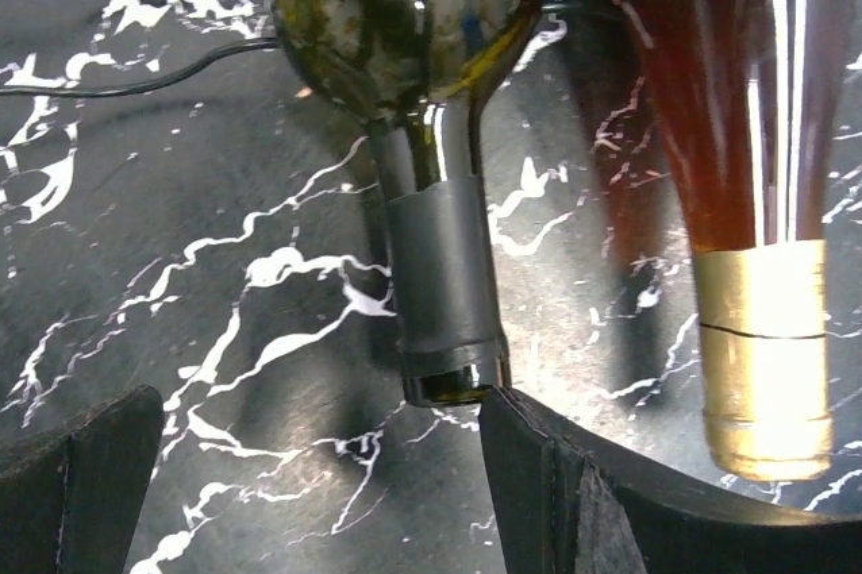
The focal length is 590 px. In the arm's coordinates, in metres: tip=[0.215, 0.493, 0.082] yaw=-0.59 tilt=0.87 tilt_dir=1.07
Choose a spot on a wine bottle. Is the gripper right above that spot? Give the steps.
Wine bottle: at (743, 57)
Where the gripper would land: (345, 378)
Offset right in the picture ~ 0.103 m
Offset up in the picture ~ 0.083 m
Picture right, in the arm's axes = (cos(yaw), sin(yaw)) = (cos(-0.59), sin(-0.59)) = (0.831, -0.556)
Picture up, in the arm's axes = (-sin(yaw), cos(yaw)) = (0.556, 0.831)
Move = offset right * picture right + offset up * picture up = 0.103 * (0.831, -0.556) + 0.083 * (0.556, 0.831) = (0.132, 0.012) m
Goal = tip + move = (0.215, 0.493) + (0.132, 0.012) = (0.347, 0.505) m
Length of the move = sqrt(0.132**2 + 0.012**2) = 0.133 m
Lined up (within 0.02 m)? 0.133 >= 0.02, so no
